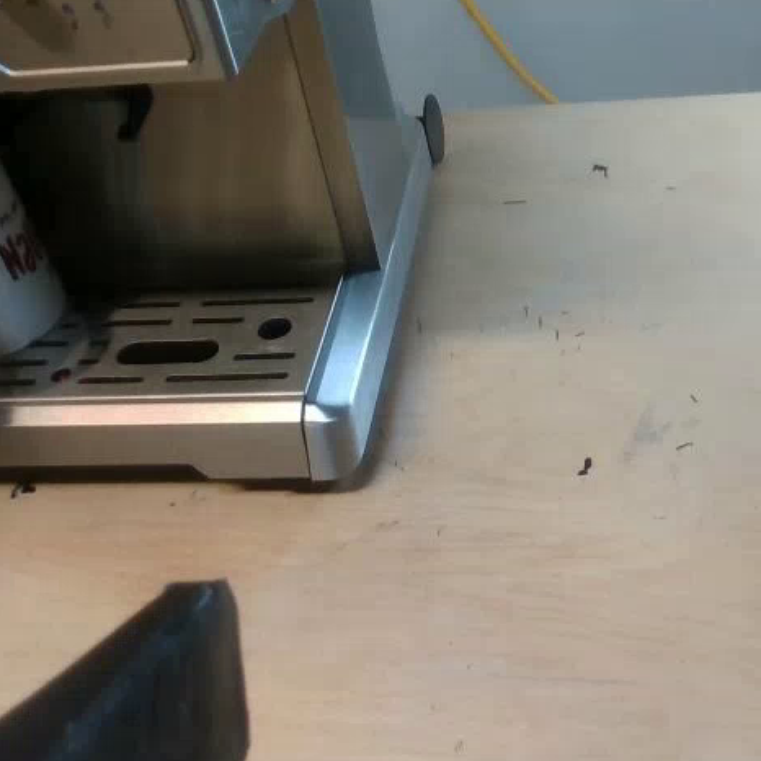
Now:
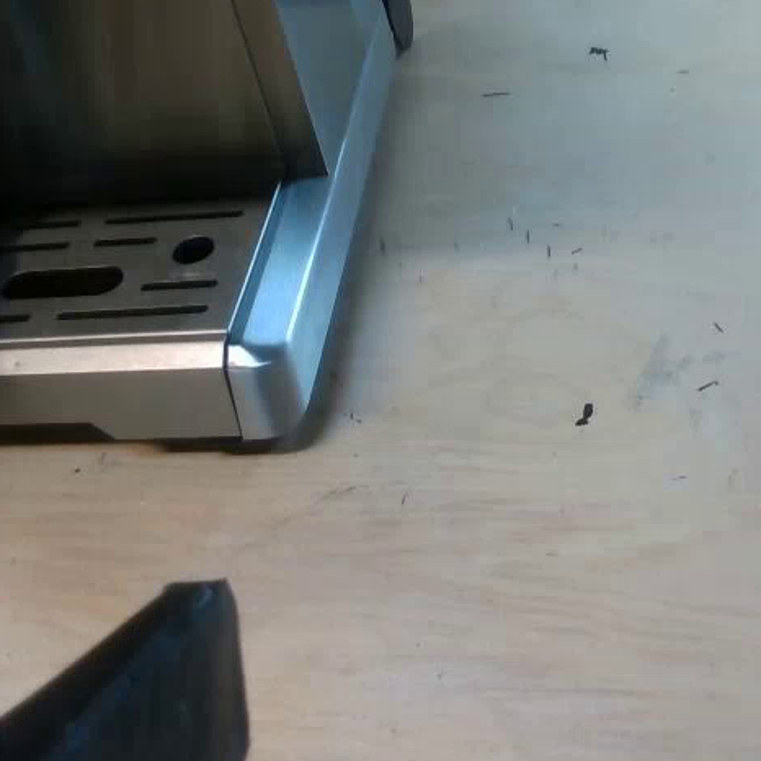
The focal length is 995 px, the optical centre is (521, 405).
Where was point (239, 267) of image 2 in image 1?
[312, 342]
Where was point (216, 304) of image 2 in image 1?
[295, 371]
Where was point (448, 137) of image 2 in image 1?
[473, 237]
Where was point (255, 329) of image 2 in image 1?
[325, 392]
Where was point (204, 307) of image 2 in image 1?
[286, 374]
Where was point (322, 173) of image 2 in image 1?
[376, 268]
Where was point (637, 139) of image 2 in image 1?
[631, 243]
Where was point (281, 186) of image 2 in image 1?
[344, 278]
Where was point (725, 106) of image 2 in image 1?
[704, 218]
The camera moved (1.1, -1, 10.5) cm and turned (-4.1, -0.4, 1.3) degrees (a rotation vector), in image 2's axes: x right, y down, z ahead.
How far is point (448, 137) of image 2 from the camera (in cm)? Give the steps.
Match in image 1: (473, 237)
Lens distortion: small
With the camera's turn undone = (473, 237) rotated by (4.1, 0.4, -1.3) degrees = (475, 164)
Parallax in x = 475 - 448 = 27 px
Pixels from centre = 475 - 521 = -46 px
Depth = (focal length * move right - pixels from centre * move ahead) / parallax = (995 * 1.1 - (-46) * 10.5) / 27 = (1094.5 - (-483)) / 27 = 1577.5 / 27 = 58.4 cm
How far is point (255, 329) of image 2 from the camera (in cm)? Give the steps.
Match in image 1: (325, 392)
Lens distortion: small
With the camera's turn undone = (325, 392) rotated by (4.1, 0.4, -1.3) degrees = (331, 325)
Parallax in x = 331 - 255 = 76 px
Pixels from centre = 331 - 521 = -190 px
Depth = (focal length * move right - pixels from centre * move ahead) / parallax = (995 * 1.1 - (-190) * 10.5) / 76 = (1094.5 - (-1995)) / 76 = 3089.5 / 76 = 40.7 cm
